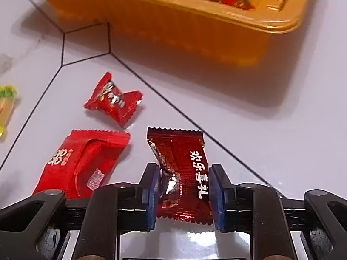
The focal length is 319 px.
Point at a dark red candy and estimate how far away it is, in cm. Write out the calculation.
Pixel: (182, 175)
Edges: (174, 128), (187, 222)
Size in pixels = √((187 - 174)² + (222 - 128)²) = 95 px
True size ≈ 4.5 cm
Depth = focal length · true size / size in pixels = 319 · 4.5 / 95 = 15.1 cm
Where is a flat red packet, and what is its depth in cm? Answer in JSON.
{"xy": [83, 163], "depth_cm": 17.3}
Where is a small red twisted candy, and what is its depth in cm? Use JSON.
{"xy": [113, 101], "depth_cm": 20.8}
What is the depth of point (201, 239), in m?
0.17
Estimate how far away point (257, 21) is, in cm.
16.8
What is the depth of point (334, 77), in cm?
22.3
